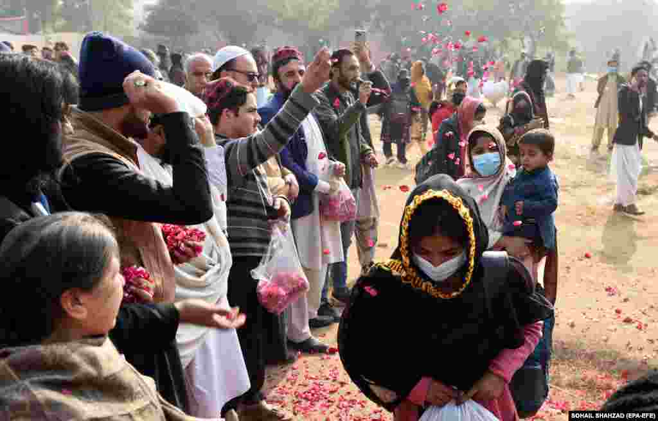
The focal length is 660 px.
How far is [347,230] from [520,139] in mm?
2210

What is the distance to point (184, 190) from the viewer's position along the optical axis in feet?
7.18

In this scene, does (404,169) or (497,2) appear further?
(497,2)

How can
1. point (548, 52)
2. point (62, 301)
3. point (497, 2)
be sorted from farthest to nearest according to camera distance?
point (497, 2) > point (548, 52) > point (62, 301)

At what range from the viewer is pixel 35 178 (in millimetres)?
1868

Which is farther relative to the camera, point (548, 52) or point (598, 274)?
point (548, 52)

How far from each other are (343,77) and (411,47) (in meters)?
41.0

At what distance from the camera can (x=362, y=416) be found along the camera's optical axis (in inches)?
177

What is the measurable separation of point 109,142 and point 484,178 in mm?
2877

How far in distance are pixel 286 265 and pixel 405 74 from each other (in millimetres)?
10164

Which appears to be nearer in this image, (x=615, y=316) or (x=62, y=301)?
(x=62, y=301)

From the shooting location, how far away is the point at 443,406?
7.87 feet

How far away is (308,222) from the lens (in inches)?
221

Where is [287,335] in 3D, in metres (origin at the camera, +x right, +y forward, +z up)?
(-0.35, 5.55, -1.06)

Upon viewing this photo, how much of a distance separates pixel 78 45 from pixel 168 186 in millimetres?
34598

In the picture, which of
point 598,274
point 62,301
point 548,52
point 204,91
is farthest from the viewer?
point 548,52

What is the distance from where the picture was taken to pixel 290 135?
11.9 ft

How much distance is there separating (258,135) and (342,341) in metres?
1.54

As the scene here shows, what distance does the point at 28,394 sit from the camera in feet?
4.48

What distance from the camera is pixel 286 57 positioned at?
5586 mm

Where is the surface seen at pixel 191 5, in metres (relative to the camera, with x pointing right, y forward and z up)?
(-10.41, 49.53, 15.50)

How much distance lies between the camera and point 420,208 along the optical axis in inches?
92.4

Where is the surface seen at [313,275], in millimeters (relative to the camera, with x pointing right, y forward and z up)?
(-132, 5746, -571)
